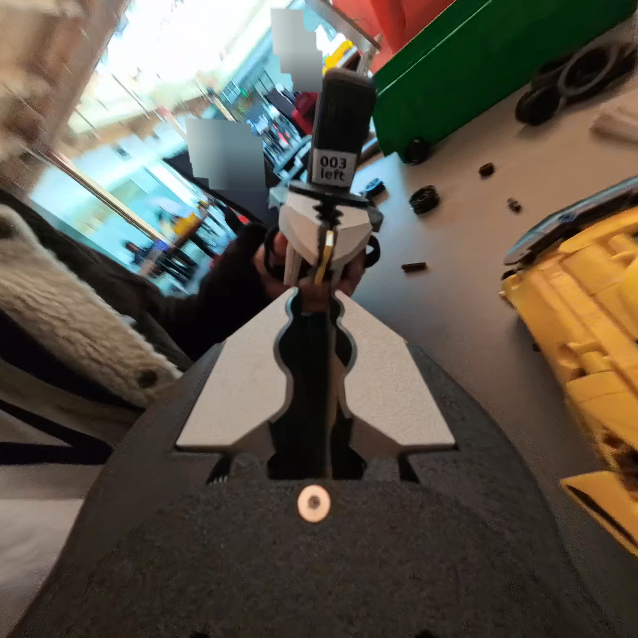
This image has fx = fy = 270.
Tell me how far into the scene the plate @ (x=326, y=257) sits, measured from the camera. 13.2 centimetres.
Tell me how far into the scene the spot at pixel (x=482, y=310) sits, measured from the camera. 19.2 centimetres.
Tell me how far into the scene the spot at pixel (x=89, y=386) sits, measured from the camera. 23.4 centimetres.
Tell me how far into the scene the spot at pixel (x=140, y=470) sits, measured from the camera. 5.9 centimetres.
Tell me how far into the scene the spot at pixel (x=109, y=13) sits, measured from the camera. 326.9 centimetres.
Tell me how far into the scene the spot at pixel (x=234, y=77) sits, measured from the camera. 498.7 centimetres.
